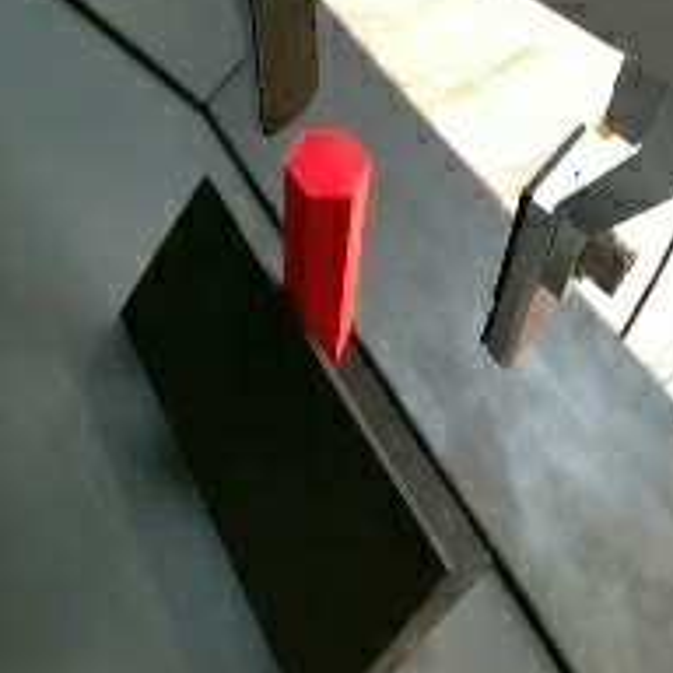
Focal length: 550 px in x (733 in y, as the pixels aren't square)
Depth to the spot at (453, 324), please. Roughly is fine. ~43cm
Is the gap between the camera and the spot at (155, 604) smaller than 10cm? no
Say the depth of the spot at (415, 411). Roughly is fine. ~38cm
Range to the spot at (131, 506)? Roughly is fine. ~14cm
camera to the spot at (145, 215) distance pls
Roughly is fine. ~26cm
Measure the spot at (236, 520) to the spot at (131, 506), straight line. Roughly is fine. ~3cm
